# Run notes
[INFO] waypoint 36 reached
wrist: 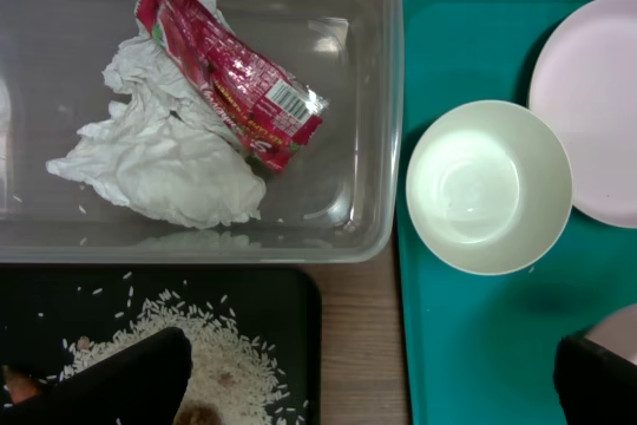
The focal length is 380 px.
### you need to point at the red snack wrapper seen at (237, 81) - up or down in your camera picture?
up

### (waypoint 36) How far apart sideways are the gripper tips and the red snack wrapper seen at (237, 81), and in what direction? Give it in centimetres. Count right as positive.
-8.9

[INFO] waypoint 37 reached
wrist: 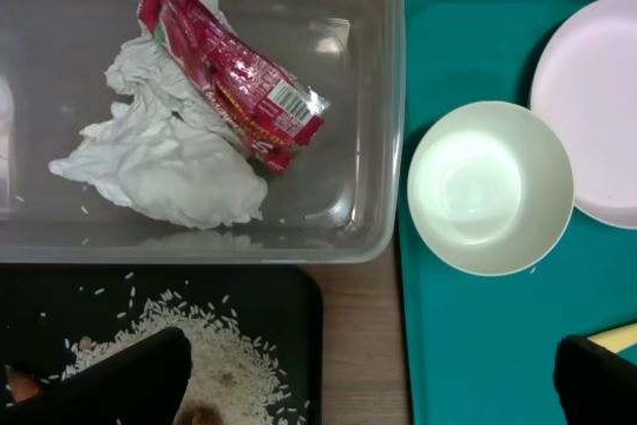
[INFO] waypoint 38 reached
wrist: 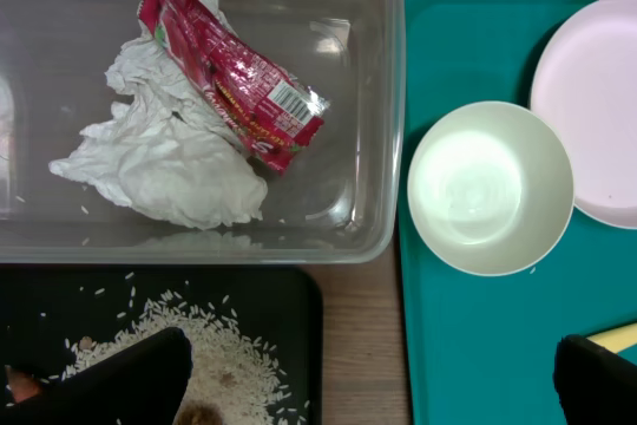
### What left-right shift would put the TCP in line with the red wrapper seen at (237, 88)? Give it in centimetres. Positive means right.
-8.7

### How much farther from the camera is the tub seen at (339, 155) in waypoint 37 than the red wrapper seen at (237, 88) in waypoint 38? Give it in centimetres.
4.8

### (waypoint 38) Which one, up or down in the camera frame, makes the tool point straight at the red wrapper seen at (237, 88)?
up

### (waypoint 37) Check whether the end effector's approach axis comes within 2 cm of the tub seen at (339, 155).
nope

